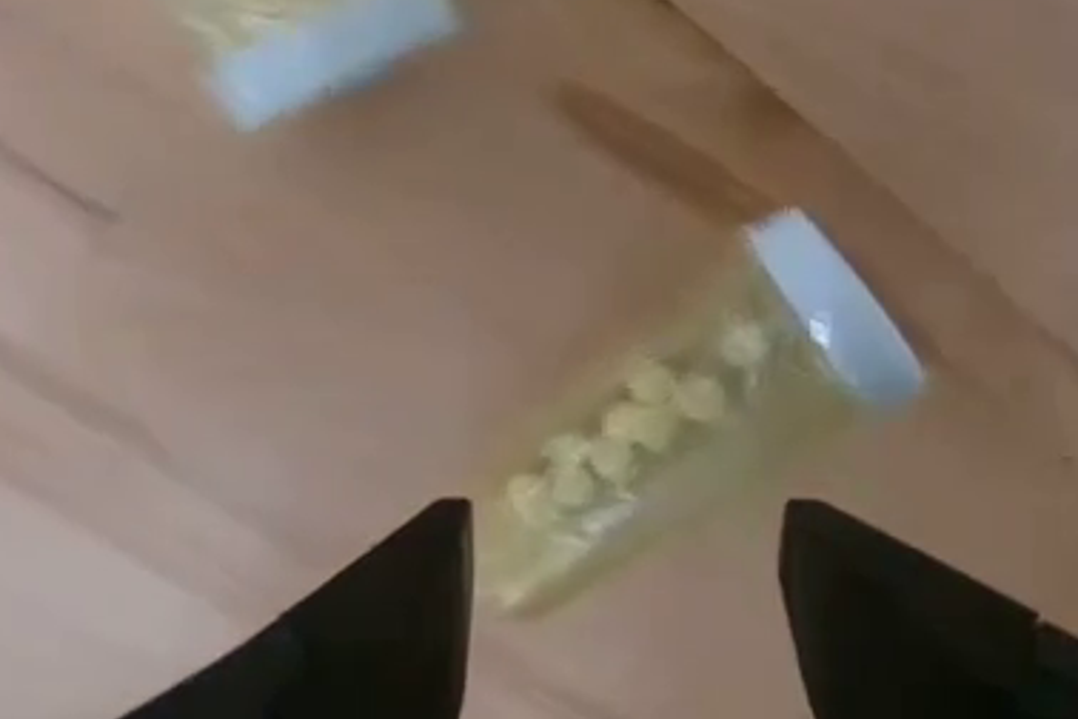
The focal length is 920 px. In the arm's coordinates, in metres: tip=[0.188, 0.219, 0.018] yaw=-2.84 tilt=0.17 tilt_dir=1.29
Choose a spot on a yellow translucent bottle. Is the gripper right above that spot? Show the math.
Yellow translucent bottle: at (688, 420)
Where the gripper would land: (647, 435)
Offset right in the image ~ 0.006 m
Offset up in the image ~ 0.002 m
Image right, in the arm's axes = (cos(yaw), sin(yaw)) = (cos(-2.84), sin(-2.84)) = (-0.955, -0.297)
Image up, in the arm's axes = (-sin(yaw), cos(yaw)) = (0.297, -0.955)
Move = offset right * image right + offset up * image up = 0.006 * (-0.955, -0.297) + 0.002 * (0.297, -0.955) = (-0.005, -0.004) m
Target = tip + move = (0.188, 0.219) + (-0.005, -0.004) = (0.183, 0.215) m
Length of the move = sqrt((-0.005)**2 + (-0.004)**2) = 0.006 m
Lined up (within 0.02 m)? 0.006 < 0.02, so yes
